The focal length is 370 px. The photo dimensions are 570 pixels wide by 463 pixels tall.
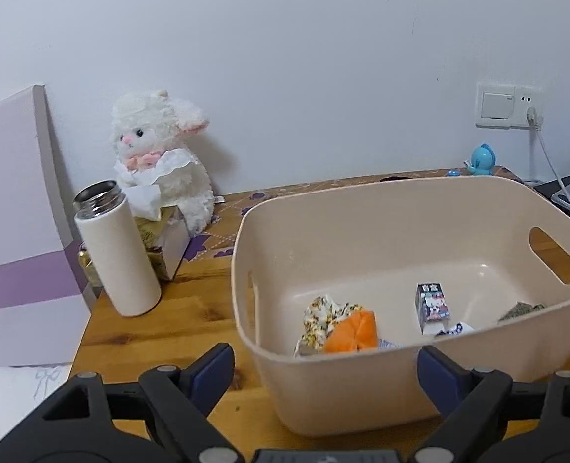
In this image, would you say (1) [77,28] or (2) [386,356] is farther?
(1) [77,28]

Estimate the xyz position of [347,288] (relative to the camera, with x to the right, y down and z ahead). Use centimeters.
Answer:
(6.8, 6.1, 39.4)

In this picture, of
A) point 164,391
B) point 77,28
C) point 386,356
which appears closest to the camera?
point 164,391

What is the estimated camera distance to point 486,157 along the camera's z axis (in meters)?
0.578

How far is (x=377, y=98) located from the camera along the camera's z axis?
599 millimetres

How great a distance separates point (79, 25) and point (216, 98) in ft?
0.941

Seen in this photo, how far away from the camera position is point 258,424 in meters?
0.275

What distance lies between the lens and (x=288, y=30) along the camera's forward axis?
1.741 feet

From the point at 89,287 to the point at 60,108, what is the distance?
1.105ft

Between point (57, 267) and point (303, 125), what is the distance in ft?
1.666

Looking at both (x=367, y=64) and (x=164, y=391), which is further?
(x=367, y=64)

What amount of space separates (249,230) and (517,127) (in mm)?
627

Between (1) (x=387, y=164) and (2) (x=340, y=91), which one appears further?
(1) (x=387, y=164)

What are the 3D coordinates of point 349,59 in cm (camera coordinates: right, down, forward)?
(10.1, -28.9, 56.2)

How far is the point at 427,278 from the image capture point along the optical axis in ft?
1.294

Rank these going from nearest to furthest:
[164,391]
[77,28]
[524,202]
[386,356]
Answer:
[164,391] → [386,356] → [524,202] → [77,28]

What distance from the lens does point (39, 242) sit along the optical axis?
557 mm

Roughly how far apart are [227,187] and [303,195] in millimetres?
340

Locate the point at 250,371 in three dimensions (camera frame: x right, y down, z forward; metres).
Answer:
(-0.034, 0.130, 0.325)

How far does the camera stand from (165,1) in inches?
18.95

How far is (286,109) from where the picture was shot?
1.970 ft

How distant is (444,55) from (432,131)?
0.492 feet

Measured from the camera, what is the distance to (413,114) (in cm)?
61.7
